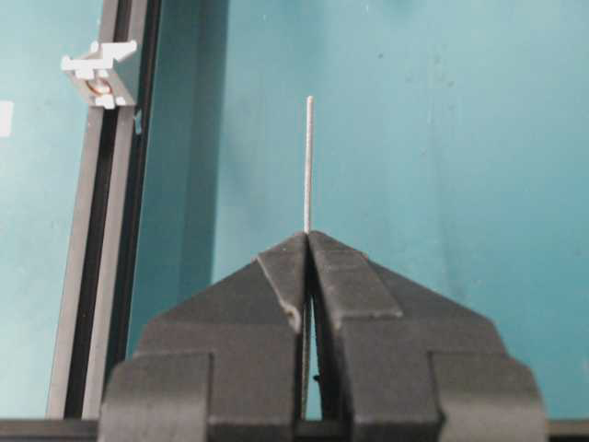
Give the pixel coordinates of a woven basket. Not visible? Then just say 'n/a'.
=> n/a
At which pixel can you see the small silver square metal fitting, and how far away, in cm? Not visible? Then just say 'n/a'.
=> [99, 73], 21.8 centimeters
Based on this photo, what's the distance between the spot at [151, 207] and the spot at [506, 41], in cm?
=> 18.2
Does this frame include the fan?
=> no
